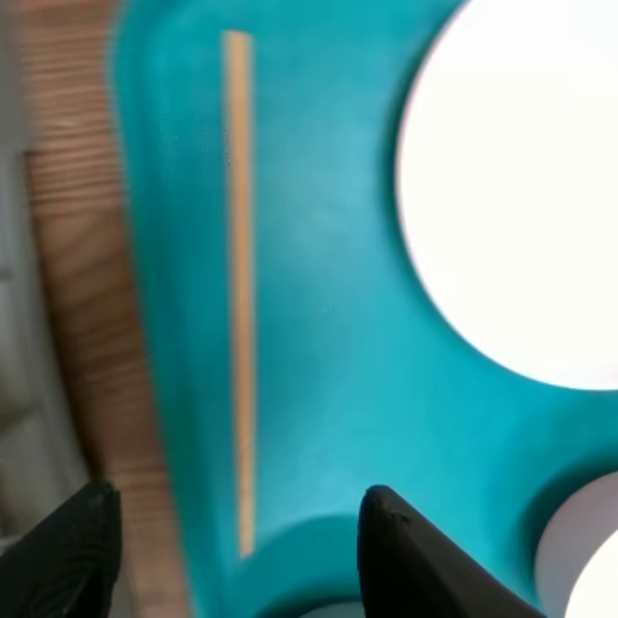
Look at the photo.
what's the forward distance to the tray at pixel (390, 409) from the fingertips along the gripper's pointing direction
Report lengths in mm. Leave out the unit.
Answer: 148
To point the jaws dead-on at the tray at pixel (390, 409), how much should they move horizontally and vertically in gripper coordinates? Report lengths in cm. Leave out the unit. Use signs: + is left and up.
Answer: -7.2, -8.8
